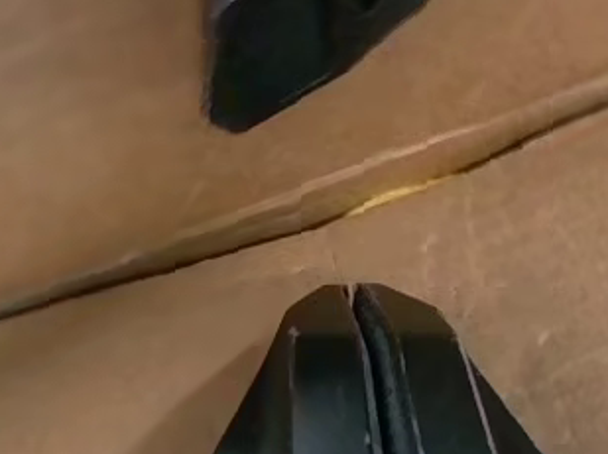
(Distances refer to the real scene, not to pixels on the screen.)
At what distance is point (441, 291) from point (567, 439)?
0.027 metres

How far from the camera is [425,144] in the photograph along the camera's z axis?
0.410 feet

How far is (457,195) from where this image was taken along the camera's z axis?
0.389 feet

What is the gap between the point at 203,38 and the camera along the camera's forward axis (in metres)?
0.100

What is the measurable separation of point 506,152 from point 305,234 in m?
0.034

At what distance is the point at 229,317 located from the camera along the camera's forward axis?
10.9 centimetres

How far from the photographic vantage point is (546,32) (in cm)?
11.7

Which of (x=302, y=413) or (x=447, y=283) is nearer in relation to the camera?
(x=302, y=413)

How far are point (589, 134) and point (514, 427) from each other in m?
0.069

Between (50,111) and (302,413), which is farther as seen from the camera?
(50,111)

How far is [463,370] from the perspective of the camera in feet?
0.235

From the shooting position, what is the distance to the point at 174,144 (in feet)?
0.366

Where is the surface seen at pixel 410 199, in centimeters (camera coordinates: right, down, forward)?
(1.6, -0.4, 12.2)

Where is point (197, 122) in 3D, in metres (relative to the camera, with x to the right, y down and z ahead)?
(-0.015, -0.015, 0.110)

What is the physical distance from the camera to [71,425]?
100mm

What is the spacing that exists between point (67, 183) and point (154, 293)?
0.021m

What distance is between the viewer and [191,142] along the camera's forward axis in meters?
0.112

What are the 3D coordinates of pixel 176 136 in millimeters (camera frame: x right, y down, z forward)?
(-18, -13, 111)

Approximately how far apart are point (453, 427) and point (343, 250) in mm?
53

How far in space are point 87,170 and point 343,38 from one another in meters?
0.041
